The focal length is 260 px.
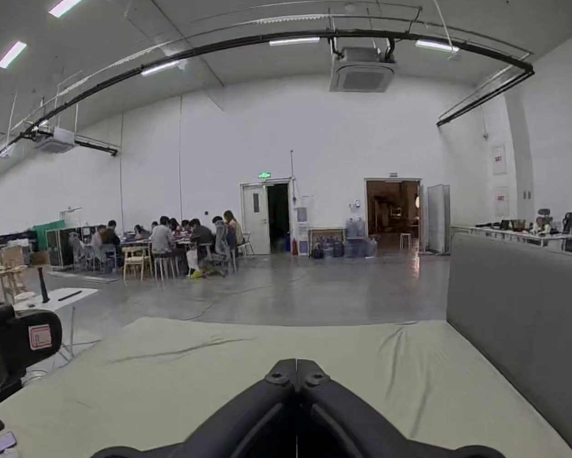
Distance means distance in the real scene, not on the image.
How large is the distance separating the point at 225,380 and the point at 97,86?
515.8 cm

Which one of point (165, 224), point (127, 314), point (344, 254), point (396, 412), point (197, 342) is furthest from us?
point (344, 254)

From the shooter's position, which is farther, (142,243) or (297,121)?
(297,121)

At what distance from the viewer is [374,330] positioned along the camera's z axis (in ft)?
4.159

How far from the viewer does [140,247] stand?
4934mm

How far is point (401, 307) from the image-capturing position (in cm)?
282.8

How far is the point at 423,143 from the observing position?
6648 millimetres

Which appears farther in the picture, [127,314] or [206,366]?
[127,314]

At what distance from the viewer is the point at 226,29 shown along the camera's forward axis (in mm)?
4465

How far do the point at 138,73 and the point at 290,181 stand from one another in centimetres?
476.3

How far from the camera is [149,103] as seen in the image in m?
7.596

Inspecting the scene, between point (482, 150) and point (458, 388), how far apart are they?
850.1 cm

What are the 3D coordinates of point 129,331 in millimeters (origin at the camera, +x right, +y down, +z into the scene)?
(-955, 599, 1304)

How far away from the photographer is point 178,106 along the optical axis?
7.474 m

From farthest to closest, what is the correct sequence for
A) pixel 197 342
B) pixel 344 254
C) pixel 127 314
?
1. pixel 344 254
2. pixel 127 314
3. pixel 197 342

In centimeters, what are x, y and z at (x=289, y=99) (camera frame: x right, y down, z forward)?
(9.1, -382.2, 705.9)

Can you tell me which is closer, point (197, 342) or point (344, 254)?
point (197, 342)

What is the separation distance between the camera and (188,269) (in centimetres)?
506.9

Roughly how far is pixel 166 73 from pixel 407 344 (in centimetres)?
802.4

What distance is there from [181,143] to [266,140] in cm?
273.6

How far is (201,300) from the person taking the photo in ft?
11.461

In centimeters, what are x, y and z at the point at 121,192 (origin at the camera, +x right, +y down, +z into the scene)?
(-575.5, -135.1, 788.7)

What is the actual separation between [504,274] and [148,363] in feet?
5.125
